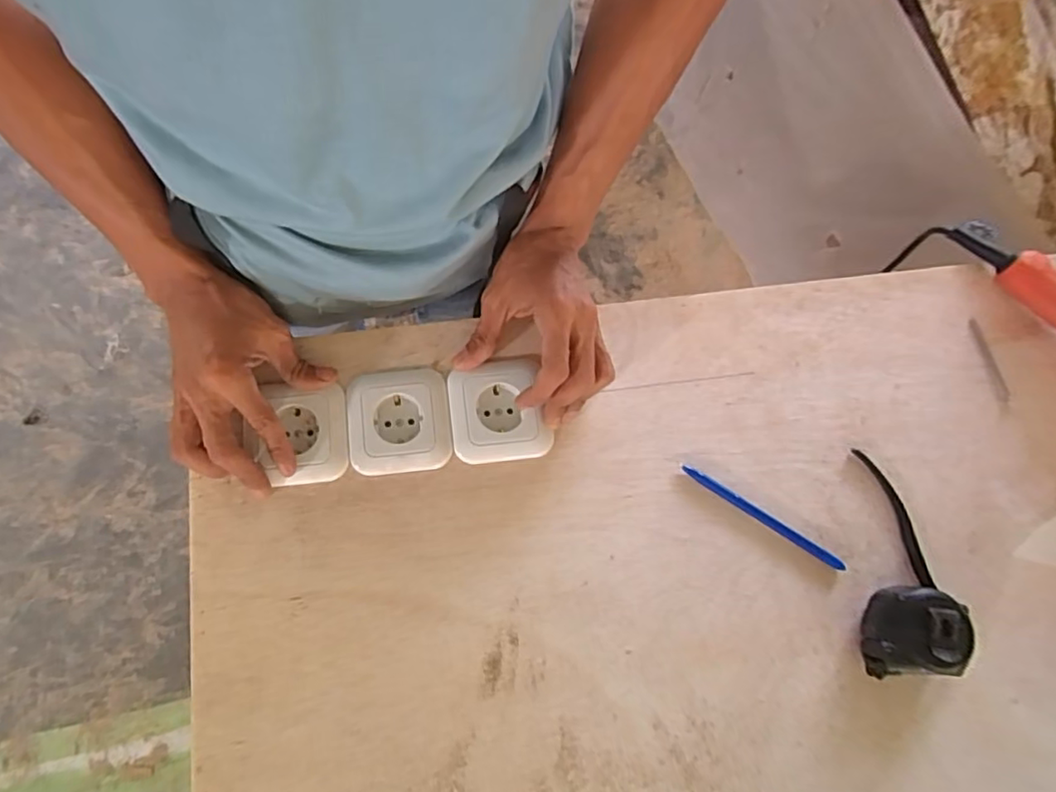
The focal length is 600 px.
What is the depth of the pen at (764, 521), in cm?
46.7
